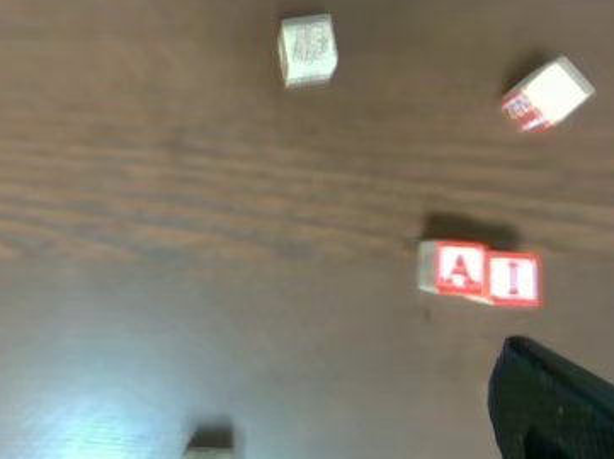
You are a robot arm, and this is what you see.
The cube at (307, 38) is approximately 3.5 centimeters in width.
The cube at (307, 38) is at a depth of 33.4 centimeters.
